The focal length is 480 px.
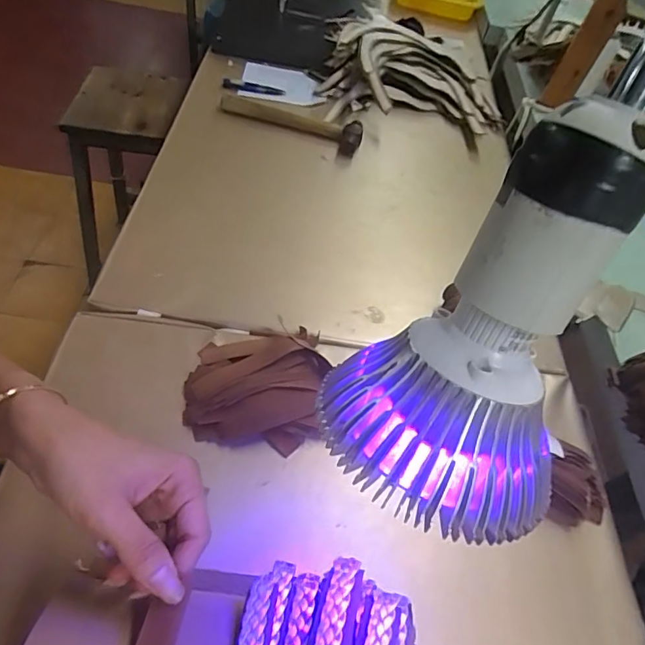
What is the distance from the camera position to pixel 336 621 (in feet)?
0.763

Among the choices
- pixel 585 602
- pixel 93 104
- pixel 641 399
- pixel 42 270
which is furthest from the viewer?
pixel 42 270

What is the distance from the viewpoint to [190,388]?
1.412ft

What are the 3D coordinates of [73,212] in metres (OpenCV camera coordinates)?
(-0.733, -0.323, 1.412)

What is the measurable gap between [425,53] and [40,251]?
1.127m

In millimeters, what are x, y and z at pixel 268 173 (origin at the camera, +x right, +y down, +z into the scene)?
(-79, -216, 702)

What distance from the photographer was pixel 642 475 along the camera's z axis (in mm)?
448

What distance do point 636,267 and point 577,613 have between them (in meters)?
0.478

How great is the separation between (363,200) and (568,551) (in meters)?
0.466

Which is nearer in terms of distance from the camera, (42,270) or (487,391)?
(487,391)

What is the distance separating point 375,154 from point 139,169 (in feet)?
2.917

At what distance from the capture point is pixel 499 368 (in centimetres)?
15.1

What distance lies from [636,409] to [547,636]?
21.7 centimetres

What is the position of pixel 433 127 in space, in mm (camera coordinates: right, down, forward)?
(182, -318, 792)

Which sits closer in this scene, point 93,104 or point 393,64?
point 393,64

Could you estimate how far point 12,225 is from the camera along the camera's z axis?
1.386 metres

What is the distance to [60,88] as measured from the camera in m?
1.809

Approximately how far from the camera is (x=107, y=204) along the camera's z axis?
145.8 cm

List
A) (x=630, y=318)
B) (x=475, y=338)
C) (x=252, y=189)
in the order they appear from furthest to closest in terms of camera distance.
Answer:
1. (x=252, y=189)
2. (x=630, y=318)
3. (x=475, y=338)

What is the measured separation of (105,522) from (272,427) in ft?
0.646

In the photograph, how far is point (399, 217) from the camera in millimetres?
623

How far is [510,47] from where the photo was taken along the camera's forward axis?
886 millimetres
